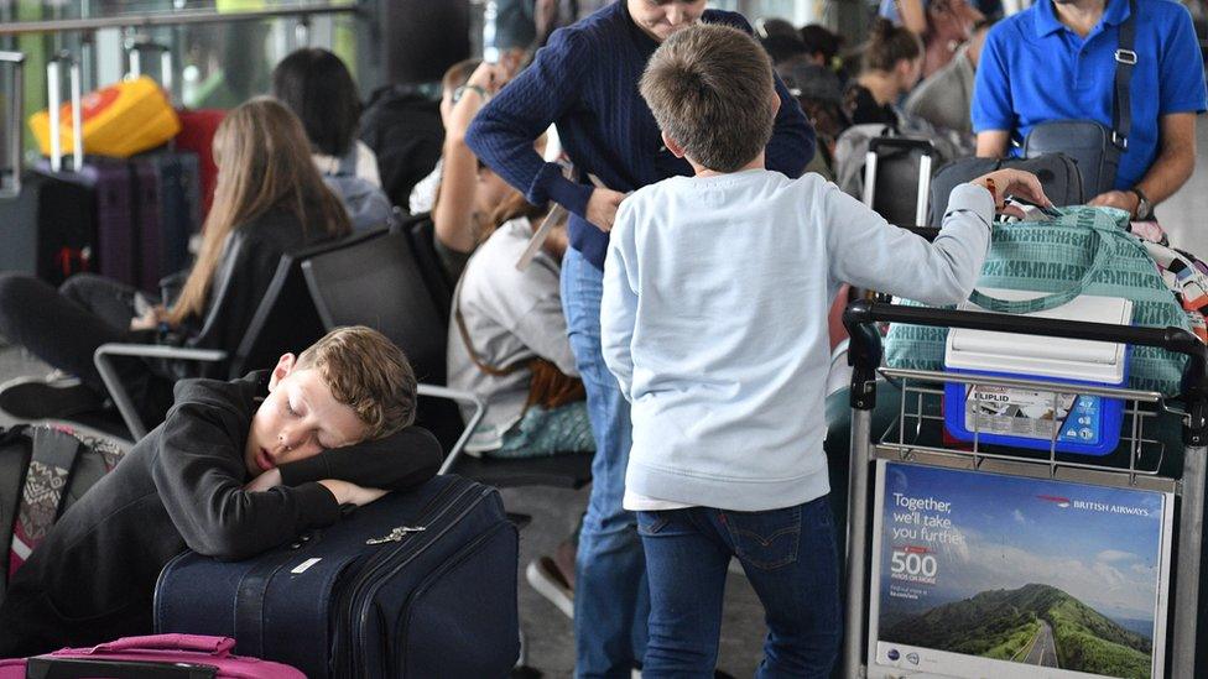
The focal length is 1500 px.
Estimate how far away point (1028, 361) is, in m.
2.330
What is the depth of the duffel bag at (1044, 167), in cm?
294.1
